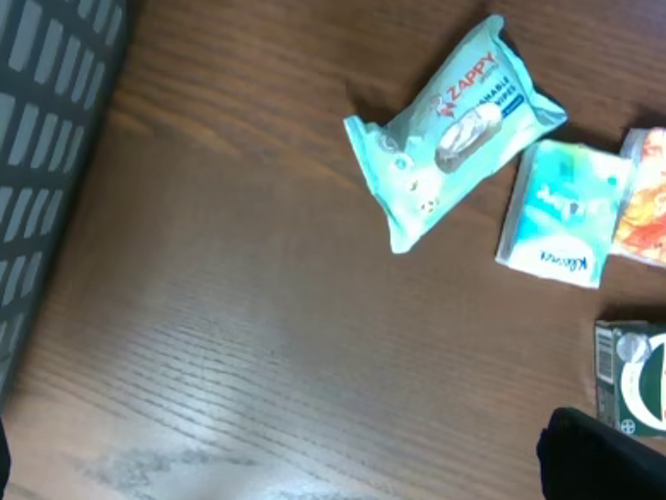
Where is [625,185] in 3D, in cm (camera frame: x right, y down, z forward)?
(15.8, -3.5, 32.1)

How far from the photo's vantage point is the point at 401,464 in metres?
0.353

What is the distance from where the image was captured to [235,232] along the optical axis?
341mm

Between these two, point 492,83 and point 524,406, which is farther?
point 524,406

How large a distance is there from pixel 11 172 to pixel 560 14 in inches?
12.45

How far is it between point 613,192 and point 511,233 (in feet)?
0.186

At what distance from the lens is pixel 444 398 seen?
352mm

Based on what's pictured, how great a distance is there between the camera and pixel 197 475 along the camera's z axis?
348 millimetres

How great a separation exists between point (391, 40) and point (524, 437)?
0.255 meters

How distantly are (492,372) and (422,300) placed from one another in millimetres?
61

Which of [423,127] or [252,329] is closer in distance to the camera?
[423,127]

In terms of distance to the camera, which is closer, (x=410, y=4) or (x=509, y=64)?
(x=509, y=64)

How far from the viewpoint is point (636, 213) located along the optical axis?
1.057 ft

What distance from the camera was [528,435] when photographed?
35.5 cm

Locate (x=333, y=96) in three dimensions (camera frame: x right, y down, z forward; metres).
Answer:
(-0.001, -0.093, 0.340)

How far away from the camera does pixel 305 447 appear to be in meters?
0.350

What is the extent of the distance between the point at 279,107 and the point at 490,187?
13.6cm

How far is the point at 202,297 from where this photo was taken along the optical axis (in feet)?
1.123

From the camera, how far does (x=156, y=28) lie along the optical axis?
333 millimetres

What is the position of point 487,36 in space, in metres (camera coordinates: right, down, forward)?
(0.082, -0.115, 0.310)

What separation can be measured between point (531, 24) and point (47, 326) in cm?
35.2
